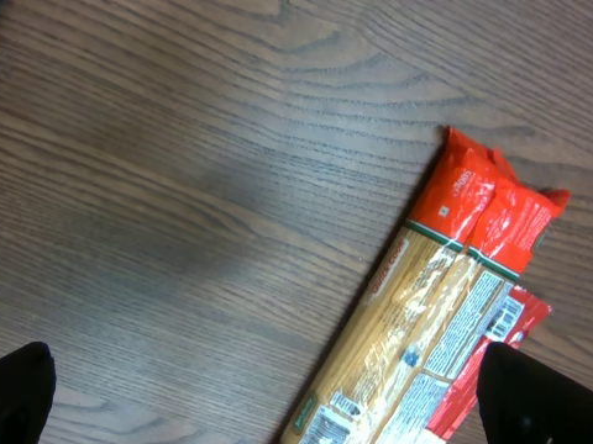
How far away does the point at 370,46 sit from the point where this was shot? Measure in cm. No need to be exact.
I'd estimate 26 cm.

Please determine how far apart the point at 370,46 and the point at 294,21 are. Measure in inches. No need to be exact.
I get 2 in.

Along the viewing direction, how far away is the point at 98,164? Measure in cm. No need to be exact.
About 24 cm from the camera.

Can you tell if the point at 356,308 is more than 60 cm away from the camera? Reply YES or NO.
NO

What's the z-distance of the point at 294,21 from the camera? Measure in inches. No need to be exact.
Its depth is about 10 in.

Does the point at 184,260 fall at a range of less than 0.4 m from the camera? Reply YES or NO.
YES

